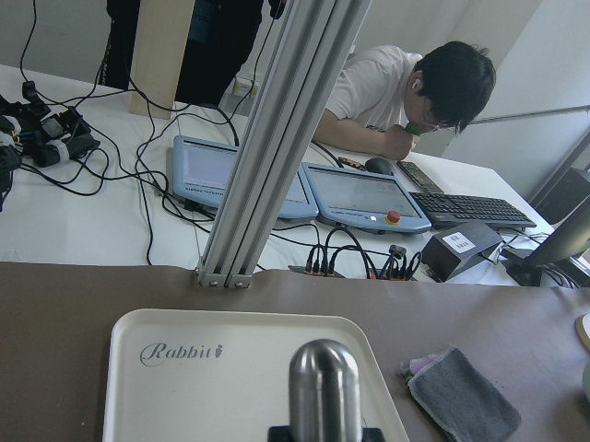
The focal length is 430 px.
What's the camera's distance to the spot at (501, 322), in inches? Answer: 27.9
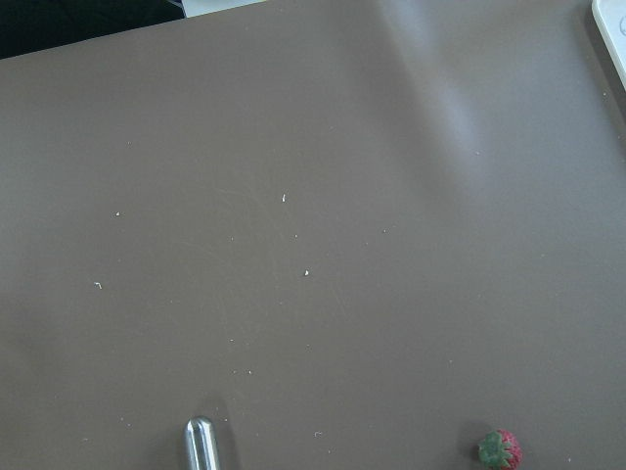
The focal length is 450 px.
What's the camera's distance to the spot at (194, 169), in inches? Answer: 16.4
